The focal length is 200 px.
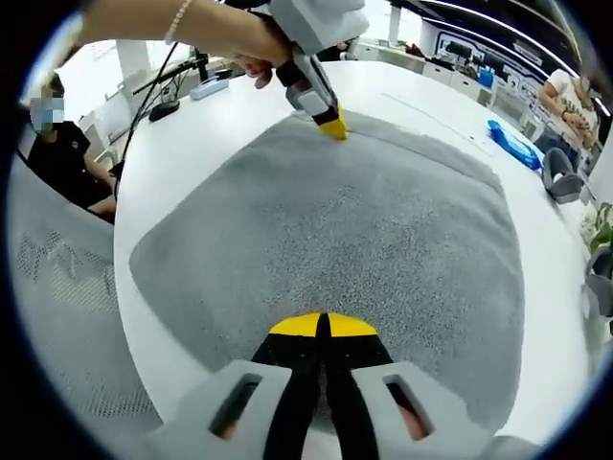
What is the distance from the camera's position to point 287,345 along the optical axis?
7.4 cm

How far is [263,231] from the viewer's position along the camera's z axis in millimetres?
158

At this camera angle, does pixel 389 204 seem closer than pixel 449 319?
No

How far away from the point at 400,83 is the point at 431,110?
0.761 feet

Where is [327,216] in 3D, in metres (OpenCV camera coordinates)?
(0.009, -0.006, 0.167)

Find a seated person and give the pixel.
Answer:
(62, 159)

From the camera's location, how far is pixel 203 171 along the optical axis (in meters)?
0.210

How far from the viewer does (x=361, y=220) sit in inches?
6.47

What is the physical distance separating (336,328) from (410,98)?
52.5 centimetres

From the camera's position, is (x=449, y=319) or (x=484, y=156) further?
(x=484, y=156)

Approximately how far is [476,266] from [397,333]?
0.323 feet

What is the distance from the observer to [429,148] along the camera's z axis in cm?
24.6

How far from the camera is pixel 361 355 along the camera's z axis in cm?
6.7

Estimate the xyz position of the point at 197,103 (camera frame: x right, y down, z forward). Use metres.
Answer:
(-0.302, -0.305, 0.383)

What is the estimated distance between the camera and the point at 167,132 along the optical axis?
0.979ft

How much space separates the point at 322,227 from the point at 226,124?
262 mm

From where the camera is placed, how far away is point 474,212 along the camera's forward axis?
175mm

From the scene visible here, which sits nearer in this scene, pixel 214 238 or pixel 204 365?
pixel 204 365
